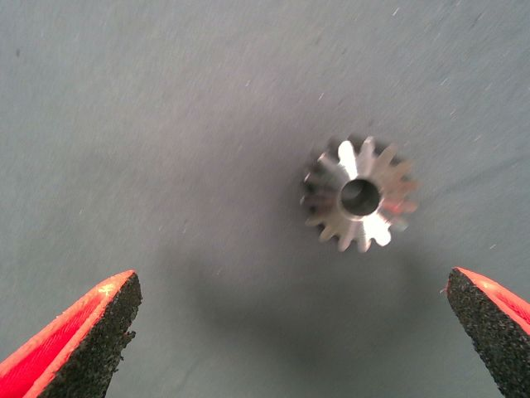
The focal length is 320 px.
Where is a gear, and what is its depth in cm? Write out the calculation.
Pixel: (358, 186)
Endpoints: (359, 145), (359, 250)
Span in the image = 250 − 145 = 105 px
Real span ≈ 3.9 cm
Distance = focal length × real span ÷ span in the image = 320 × 3.9 ÷ 105 = 11.9 cm
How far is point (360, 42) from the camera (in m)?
0.121
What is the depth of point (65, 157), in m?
0.137
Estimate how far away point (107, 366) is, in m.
0.078
